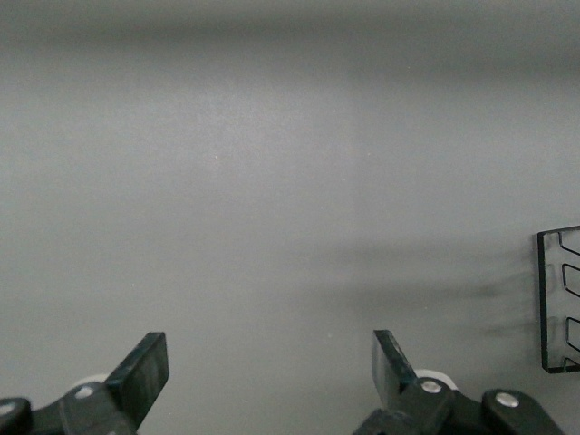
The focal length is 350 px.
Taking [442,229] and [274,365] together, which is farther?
[274,365]

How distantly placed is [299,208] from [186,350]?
30.1cm

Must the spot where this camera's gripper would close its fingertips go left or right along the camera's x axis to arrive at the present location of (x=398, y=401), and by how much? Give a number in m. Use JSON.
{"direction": "right", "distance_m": 0.042}

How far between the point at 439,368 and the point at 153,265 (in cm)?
49.2

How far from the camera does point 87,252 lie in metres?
0.56

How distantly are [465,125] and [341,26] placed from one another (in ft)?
0.76

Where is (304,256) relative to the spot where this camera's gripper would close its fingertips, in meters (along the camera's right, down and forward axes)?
(0.029, -0.008, 0.386)

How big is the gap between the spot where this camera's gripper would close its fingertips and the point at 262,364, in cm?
45.1

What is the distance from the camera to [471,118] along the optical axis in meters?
0.51

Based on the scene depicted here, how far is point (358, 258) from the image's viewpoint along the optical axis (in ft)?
1.80

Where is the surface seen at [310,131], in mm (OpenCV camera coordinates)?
(26, -134, 524)

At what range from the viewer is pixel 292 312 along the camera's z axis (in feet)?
1.85

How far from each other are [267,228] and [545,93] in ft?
1.48

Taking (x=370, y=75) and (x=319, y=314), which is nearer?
(x=370, y=75)

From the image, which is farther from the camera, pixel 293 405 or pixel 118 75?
pixel 293 405

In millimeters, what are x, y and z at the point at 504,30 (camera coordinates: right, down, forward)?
(301, -272, 495)

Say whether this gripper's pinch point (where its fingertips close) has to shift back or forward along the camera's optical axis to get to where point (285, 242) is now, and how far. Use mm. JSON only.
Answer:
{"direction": "forward", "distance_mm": 384}

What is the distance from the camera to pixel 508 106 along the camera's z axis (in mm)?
508

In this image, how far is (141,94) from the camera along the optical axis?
0.53 meters

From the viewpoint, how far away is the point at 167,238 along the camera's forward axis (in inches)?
21.85

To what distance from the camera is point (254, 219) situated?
1.790 feet

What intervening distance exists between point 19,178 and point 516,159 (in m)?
0.77

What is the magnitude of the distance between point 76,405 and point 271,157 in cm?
45.8

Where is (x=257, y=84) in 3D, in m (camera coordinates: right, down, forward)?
(-0.052, -0.202, 0.518)

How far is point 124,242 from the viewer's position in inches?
21.98
